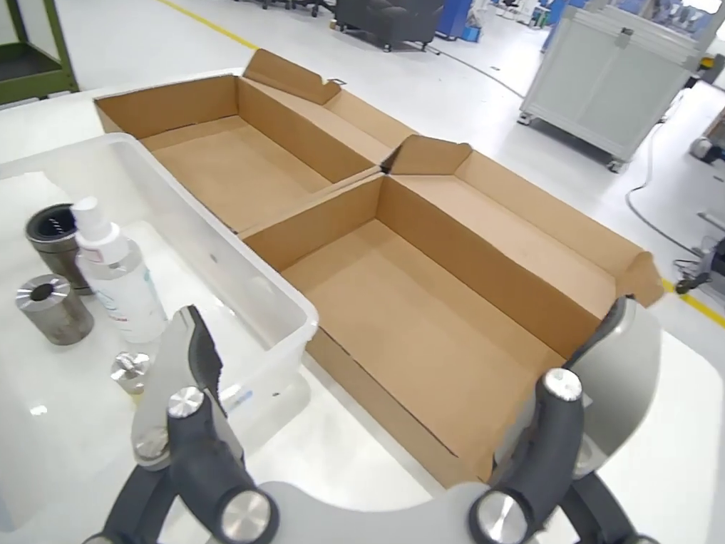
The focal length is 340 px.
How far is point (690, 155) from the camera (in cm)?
294.2
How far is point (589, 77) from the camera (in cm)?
207.0
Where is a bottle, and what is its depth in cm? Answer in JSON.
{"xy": [110, 259], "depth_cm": 22.8}
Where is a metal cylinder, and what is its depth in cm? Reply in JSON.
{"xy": [47, 299], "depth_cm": 25.4}
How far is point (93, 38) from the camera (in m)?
2.037
